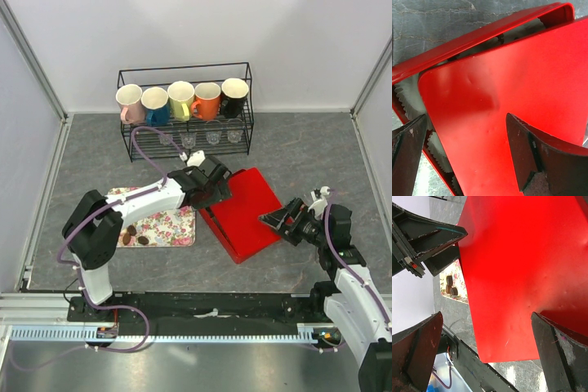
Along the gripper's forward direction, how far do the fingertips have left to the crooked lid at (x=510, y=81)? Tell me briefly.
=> 26 mm more.
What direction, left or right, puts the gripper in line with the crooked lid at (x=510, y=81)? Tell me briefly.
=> The crooked lid at (x=510, y=81)? right.
